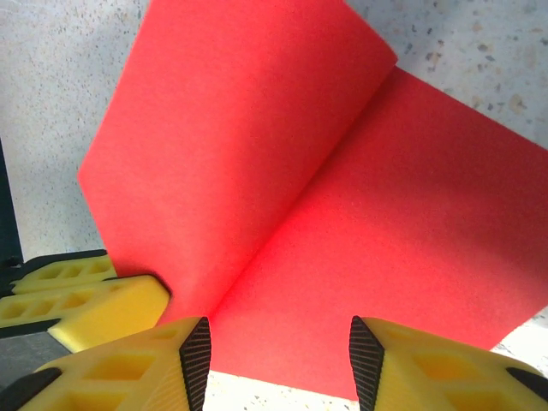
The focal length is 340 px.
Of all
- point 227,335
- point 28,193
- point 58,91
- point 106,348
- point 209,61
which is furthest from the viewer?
point 28,193

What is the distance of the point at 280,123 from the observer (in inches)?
4.28

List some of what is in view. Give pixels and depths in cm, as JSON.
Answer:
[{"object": "sheet", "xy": [258, 154], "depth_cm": 11.3}]

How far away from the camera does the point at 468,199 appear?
10.8 cm

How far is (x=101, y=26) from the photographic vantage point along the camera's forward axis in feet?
0.829

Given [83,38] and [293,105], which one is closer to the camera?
[293,105]

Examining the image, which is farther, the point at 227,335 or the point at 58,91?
the point at 58,91

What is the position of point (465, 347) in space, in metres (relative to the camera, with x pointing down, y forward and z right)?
(0.029, 0.070, 0.040)

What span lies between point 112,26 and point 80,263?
18.3 cm

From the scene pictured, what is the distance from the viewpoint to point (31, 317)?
123mm

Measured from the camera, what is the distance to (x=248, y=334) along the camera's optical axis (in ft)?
0.590

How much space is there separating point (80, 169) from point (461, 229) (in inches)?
5.19

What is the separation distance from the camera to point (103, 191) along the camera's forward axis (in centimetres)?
11.9

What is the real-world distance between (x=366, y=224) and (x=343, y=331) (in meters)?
0.052

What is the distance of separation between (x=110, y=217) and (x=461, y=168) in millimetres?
124

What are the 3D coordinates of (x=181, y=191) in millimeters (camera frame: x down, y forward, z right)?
(-6, 119, -34)

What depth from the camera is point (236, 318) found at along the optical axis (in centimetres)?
17.8

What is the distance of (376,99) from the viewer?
0.116 meters
